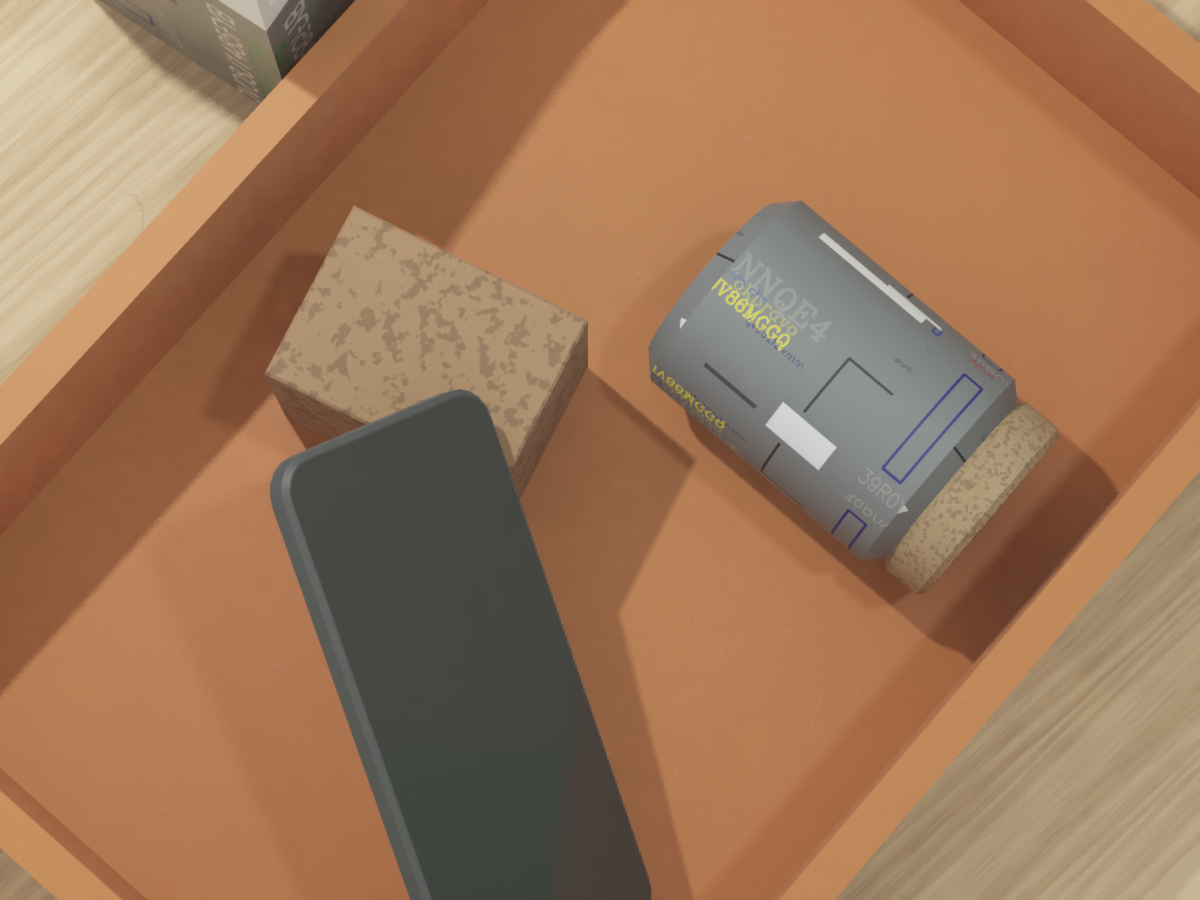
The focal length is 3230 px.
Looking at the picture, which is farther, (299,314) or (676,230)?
(676,230)

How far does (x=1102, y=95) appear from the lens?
3.108ft

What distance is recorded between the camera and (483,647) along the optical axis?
0.857 metres

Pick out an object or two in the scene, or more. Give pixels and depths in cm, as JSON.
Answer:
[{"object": "jar", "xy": [848, 393], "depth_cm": 88.2}]

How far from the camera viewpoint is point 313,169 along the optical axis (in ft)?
3.081

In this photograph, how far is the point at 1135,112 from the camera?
93.9cm

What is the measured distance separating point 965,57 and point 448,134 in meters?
0.157

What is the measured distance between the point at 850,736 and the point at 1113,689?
78 millimetres

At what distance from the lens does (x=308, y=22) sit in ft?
2.960

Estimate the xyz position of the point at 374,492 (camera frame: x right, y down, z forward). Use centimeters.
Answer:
(-5.9, 1.1, 83.9)

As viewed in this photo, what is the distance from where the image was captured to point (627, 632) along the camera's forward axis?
93.6cm

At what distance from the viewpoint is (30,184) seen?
37.86 inches

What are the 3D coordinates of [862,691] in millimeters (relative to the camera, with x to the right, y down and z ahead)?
(76, 70, 934)

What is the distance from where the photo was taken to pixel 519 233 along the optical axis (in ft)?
3.139

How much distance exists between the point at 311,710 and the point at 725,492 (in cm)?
13.6

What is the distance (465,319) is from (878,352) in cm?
11.4
